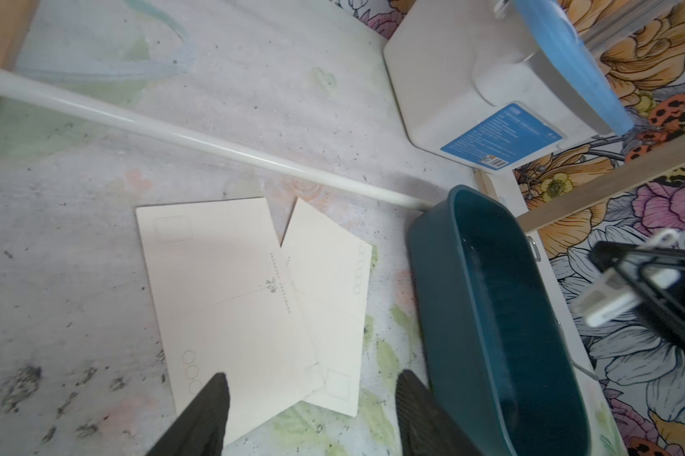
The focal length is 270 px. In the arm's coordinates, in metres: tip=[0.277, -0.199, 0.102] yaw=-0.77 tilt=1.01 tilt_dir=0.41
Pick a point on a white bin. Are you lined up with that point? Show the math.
White bin: at (504, 93)
Going straight down, the gripper lands at: (236, 379)
Error right in the image ≈ 0.242 m
Error up in the image ≈ 0.271 m
Image right, in the arm's axes = (cos(yaw), sin(yaw)) = (cos(-0.77), sin(-0.77)) = (0.718, -0.696)
Image up, in the arm's axes = (-sin(yaw), cos(yaw)) = (0.696, 0.718)
Move = error right × image right + error up × image up = 0.242 × (0.718, -0.696) + 0.271 × (0.696, 0.718) = (0.362, 0.026) m
Goal = tip + move = (0.277, -0.199) + (0.362, 0.026) = (0.639, -0.173) m
Length of the move = √(0.362² + 0.026²) = 0.363 m
Lined up (within 0.02 m)? 0.363 ≥ 0.02, so no
